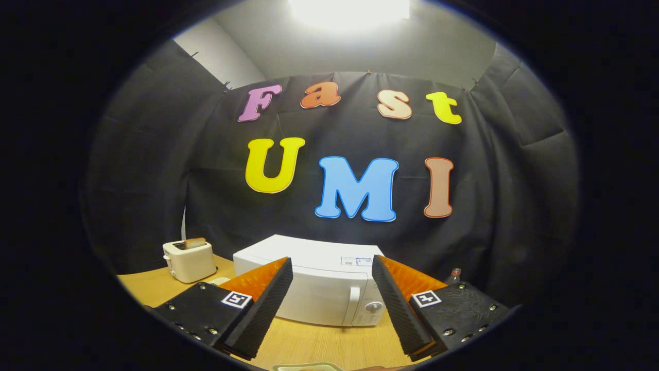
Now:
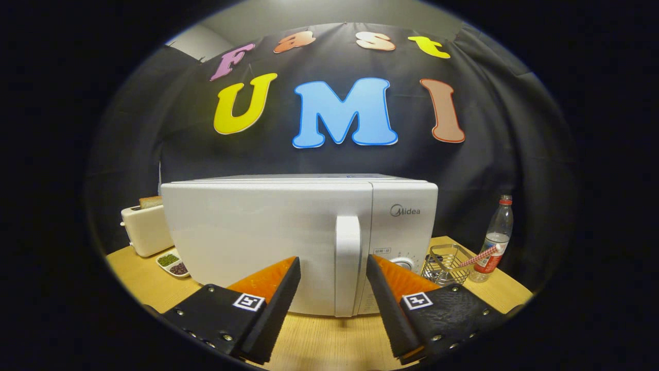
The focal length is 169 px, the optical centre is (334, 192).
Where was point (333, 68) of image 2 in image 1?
[353, 139]
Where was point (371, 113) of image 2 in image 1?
[379, 195]
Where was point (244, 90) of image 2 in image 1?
[274, 150]
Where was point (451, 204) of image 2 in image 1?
[429, 263]
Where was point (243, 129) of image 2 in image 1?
[274, 191]
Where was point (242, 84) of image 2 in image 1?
[272, 142]
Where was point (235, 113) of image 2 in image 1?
[266, 173]
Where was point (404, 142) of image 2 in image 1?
[400, 219]
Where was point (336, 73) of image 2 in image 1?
[356, 147]
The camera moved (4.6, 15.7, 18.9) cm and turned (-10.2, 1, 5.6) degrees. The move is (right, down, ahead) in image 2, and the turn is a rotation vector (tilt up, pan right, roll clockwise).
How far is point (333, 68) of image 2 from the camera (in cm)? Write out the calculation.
Same point in image 1: (353, 139)
Lens distortion: too large to triangulate
Depth by eye ≈ 46.7 cm
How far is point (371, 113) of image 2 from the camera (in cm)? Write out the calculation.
Same point in image 1: (379, 195)
Lens distortion: too large to triangulate
Depth by eye ≈ 46.3 cm
